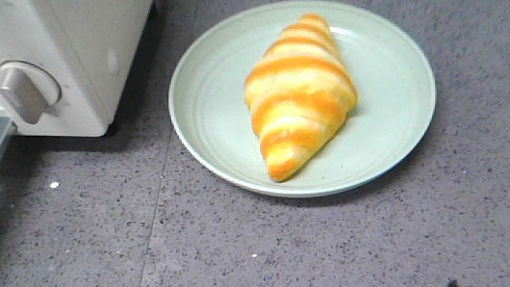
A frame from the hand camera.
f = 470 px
For the bread at [299, 87], the width is 7.5 cm.
The plate at [392, 74] and the bread at [299, 87] differ in depth, and the closer of them is the bread.
